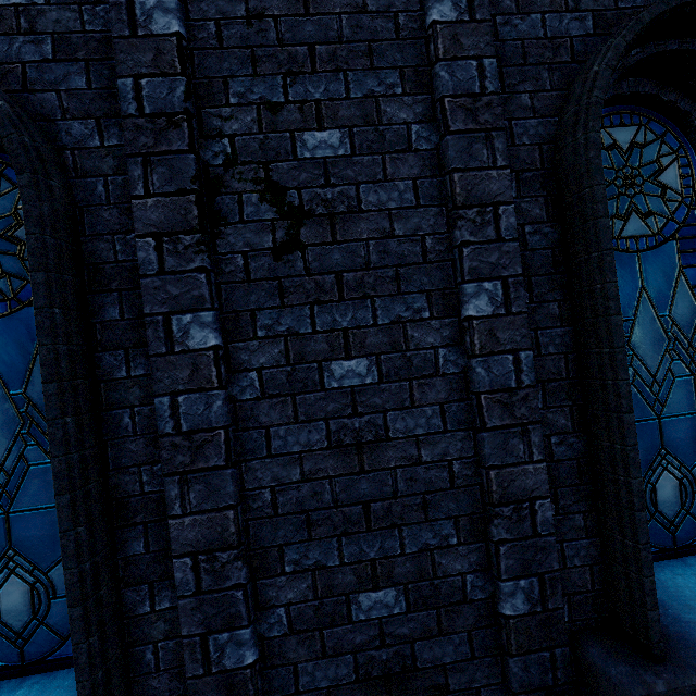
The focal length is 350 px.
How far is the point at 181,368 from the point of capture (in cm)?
211

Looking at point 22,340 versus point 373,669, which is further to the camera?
point 22,340

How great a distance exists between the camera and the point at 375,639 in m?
2.24

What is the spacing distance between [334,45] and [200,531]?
3204mm

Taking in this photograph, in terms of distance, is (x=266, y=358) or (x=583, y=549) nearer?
(x=266, y=358)

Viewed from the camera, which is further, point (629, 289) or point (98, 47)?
point (629, 289)

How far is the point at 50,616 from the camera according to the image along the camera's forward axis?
8.08ft

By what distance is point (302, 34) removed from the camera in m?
2.27

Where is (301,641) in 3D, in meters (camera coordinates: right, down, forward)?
(-0.29, 1.86, 2.21)

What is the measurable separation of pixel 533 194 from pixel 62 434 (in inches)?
127

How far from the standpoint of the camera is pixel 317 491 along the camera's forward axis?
2227 millimetres

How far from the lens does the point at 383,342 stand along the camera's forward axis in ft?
7.47

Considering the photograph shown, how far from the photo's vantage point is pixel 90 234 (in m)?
2.15

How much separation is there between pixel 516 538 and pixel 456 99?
2.88 m

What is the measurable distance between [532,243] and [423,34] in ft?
5.18

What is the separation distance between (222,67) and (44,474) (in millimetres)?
3026

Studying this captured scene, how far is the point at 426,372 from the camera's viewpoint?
2.30 metres

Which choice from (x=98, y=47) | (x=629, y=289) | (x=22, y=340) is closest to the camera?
(x=98, y=47)

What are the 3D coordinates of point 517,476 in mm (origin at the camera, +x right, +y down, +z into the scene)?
(1099, 838, 2262)

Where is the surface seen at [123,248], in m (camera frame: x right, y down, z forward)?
(-1.39, -0.62, 2.16)

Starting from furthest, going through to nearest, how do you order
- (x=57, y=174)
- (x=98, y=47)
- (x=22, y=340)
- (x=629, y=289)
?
(x=629, y=289)
(x=22, y=340)
(x=98, y=47)
(x=57, y=174)

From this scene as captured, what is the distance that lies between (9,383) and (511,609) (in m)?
3.75

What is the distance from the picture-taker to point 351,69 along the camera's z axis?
229 centimetres
